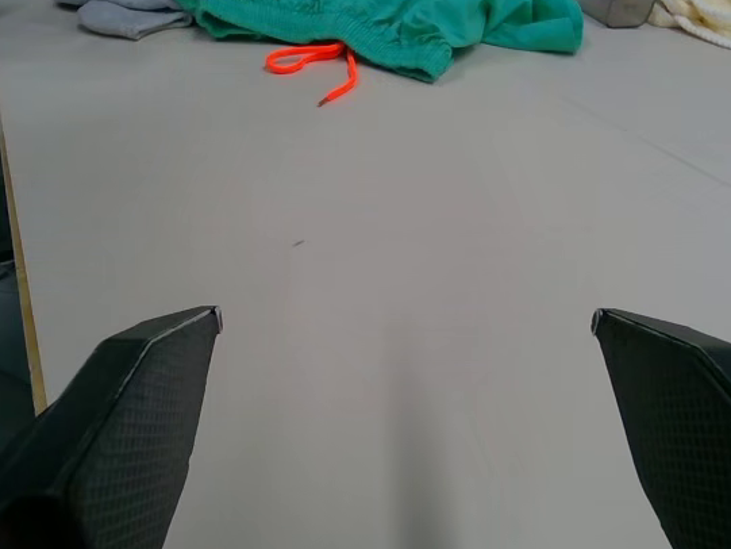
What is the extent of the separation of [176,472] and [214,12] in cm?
42.1

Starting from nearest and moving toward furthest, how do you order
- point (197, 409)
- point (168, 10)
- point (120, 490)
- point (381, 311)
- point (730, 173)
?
point (120, 490)
point (197, 409)
point (381, 311)
point (730, 173)
point (168, 10)

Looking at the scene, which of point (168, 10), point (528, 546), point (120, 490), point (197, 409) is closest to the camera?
point (120, 490)

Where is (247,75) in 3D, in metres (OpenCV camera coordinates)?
(-0.088, -0.150, 0.403)

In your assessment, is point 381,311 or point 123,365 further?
point 381,311

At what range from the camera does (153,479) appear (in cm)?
7.1

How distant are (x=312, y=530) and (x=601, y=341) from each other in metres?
0.09

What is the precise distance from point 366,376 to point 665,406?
12.0 cm

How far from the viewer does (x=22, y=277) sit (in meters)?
0.22

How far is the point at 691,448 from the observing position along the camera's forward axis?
0.07 meters

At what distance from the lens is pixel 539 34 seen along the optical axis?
1.658 feet

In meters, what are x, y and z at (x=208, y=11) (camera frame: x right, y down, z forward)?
(-0.122, -0.205, 0.417)

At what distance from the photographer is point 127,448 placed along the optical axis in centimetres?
6.5

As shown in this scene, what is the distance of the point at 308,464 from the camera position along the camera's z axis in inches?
6.28

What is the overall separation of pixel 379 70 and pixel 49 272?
0.30m

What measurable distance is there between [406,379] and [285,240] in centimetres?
9.3

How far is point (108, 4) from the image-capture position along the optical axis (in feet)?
1.45

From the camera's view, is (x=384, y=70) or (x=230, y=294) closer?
(x=230, y=294)

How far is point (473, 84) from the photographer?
1.396ft

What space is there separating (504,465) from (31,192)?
254mm

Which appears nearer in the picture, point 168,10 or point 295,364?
point 295,364

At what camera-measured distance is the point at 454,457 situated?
0.539 ft

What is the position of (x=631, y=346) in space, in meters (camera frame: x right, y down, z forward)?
(0.046, 0.012, 0.090)
